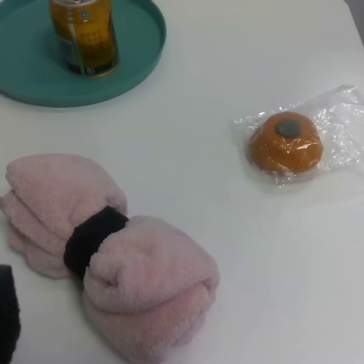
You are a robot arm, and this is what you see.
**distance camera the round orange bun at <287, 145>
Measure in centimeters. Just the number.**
42.1

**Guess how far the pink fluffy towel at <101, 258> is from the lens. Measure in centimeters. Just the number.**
30.9

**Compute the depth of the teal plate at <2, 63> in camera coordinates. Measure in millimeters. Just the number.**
536

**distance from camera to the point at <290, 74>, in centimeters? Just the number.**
52.8

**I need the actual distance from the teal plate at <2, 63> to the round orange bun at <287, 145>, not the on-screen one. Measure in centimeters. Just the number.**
33.8

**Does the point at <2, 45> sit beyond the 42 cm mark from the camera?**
yes

